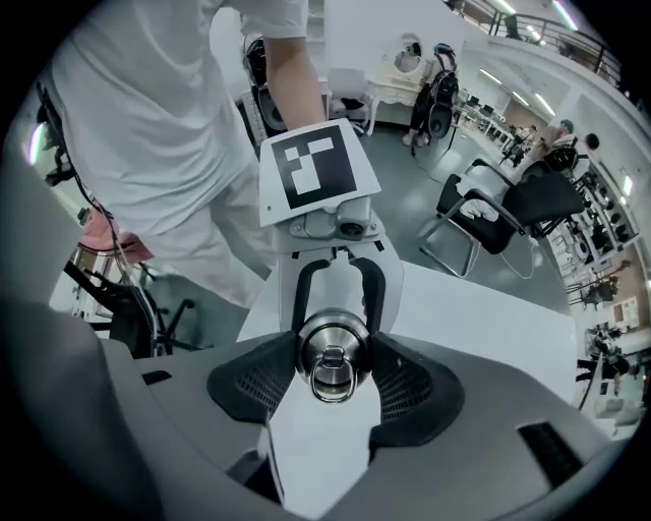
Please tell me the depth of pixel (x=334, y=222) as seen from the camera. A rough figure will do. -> About 5in from the camera.
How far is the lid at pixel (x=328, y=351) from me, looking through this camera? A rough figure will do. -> Maybe 3in.
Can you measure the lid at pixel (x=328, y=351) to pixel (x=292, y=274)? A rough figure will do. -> My estimate is 3in.
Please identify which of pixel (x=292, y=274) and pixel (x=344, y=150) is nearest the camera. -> pixel (x=344, y=150)
